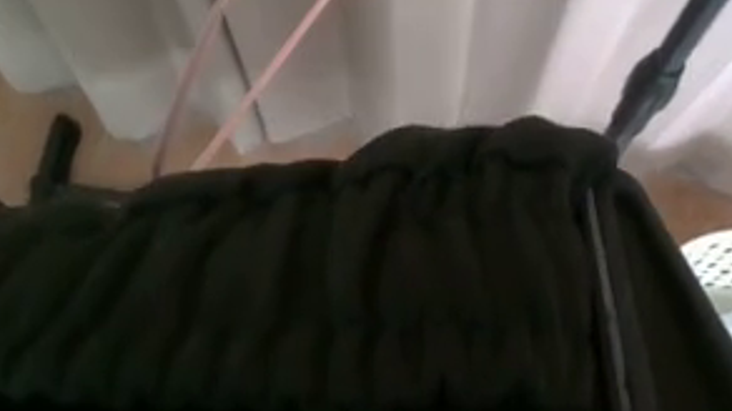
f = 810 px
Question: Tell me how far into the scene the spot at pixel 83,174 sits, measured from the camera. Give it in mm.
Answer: Approximately 1425 millimetres

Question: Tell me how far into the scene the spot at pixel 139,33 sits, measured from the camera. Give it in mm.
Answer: Approximately 1167 millimetres

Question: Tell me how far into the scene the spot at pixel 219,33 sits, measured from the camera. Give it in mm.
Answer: Approximately 1050 millimetres

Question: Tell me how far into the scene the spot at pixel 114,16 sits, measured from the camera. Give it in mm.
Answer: Approximately 1116 millimetres

